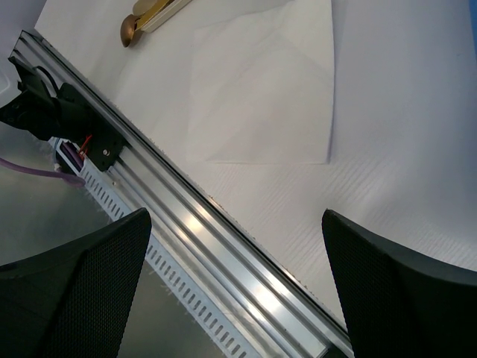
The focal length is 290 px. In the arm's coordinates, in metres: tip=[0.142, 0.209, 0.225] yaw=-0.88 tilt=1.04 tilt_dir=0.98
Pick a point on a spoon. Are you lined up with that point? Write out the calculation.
Spoon: pixel (131, 25)
Where the gripper would land, going straight down: (316, 210)
Offset right in the picture ≈ -0.273 m
Offset up in the picture ≈ 0.285 m
Picture right, in the arm's axes = (cos(yaw), sin(yaw)) = (cos(-0.88), sin(-0.88)) = (0.637, -0.771)
Picture up, in the arm's axes = (-sin(yaw), cos(yaw)) = (0.771, 0.637)
Move = offset right × picture right + offset up × picture up = -0.273 × (0.637, -0.771) + 0.285 × (0.771, 0.637) = (0.046, 0.392) m
New position = tip + move = (0.142, 0.209) + (0.046, 0.392) = (0.188, 0.601) m
Length of the move = √(0.046² + 0.392²) = 0.395 m
Lined up (within 0.02 m)? 0.395 ≥ 0.02, so no
